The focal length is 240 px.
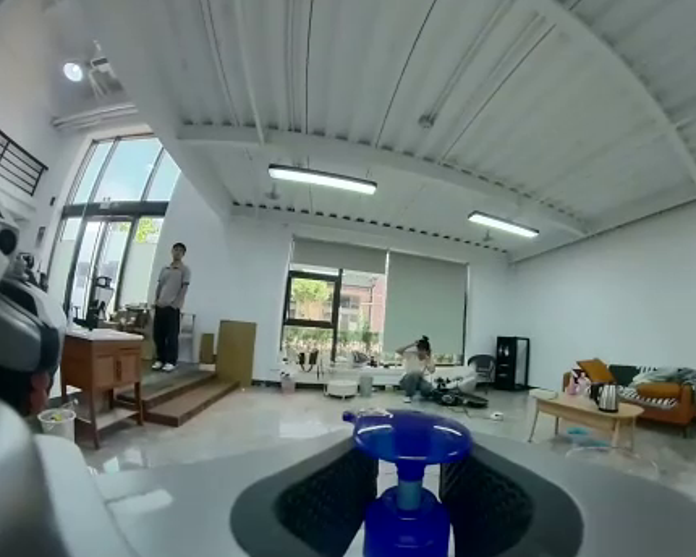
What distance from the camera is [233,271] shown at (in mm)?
4301

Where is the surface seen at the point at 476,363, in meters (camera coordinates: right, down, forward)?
(2.356, 1.572, 3.934)

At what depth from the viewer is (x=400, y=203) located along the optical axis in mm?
3641

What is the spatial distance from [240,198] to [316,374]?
10.384 ft

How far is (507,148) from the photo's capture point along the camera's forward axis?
2060 millimetres

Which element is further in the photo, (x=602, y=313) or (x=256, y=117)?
(x=602, y=313)

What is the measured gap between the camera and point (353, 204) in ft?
12.961

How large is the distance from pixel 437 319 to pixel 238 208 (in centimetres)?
417.8

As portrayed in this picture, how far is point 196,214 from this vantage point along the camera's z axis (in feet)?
14.233

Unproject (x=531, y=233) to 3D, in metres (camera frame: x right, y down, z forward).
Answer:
(2.548, -0.724, 2.858)

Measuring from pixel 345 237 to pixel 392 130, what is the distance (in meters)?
2.506

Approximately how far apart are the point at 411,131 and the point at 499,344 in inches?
153.24

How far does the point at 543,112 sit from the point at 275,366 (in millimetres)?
4802

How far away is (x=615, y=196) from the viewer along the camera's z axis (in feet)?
6.403

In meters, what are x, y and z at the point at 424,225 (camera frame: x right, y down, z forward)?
(1.338, -0.971, 4.234)

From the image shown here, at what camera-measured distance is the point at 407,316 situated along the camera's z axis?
4.430 metres

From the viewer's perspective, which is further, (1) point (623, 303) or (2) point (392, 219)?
(2) point (392, 219)

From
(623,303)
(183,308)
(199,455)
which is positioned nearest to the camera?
(199,455)

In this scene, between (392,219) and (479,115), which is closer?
(479,115)

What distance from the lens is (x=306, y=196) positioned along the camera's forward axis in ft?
12.781

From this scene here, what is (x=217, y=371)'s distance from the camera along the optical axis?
3794mm

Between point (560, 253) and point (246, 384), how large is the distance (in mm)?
5843

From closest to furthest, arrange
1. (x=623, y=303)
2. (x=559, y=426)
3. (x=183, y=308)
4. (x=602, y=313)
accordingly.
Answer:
(x=559, y=426), (x=623, y=303), (x=602, y=313), (x=183, y=308)
